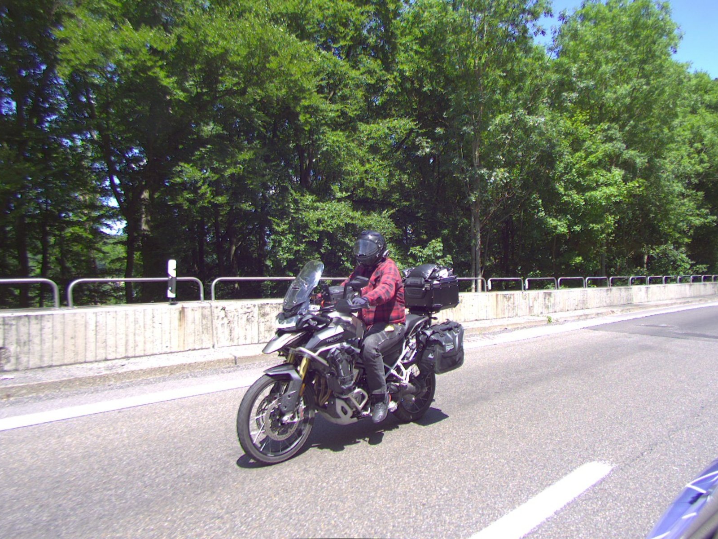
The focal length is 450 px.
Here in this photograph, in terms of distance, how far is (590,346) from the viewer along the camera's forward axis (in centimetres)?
879

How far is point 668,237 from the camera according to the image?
115 ft

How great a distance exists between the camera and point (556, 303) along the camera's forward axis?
578 inches

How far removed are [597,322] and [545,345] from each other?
197 inches

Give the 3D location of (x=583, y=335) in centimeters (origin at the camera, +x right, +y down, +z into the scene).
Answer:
(503, 142, 1021)

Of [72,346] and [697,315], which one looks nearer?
[72,346]

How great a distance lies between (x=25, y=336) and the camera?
17.9 feet

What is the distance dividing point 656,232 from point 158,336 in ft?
132

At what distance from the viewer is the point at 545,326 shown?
11710 millimetres

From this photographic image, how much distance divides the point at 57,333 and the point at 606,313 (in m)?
15.7

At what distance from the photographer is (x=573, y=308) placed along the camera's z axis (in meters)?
15.3

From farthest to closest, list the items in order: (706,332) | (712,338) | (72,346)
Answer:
(706,332) → (712,338) → (72,346)

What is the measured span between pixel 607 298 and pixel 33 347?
17751mm

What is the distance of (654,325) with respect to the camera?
39.0 ft

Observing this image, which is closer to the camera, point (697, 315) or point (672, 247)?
point (697, 315)

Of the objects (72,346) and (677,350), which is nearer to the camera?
(72,346)

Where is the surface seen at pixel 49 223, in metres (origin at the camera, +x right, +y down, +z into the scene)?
(-13.03, -1.87, 18.27)

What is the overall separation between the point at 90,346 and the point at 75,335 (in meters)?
0.23

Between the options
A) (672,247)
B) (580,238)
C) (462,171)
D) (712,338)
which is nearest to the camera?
(712,338)

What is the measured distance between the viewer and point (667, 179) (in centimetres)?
2502

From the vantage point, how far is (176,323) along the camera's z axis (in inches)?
264

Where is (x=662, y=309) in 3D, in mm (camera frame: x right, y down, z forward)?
(10976, 1398, 16584)

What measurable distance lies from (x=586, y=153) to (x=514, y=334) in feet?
49.2
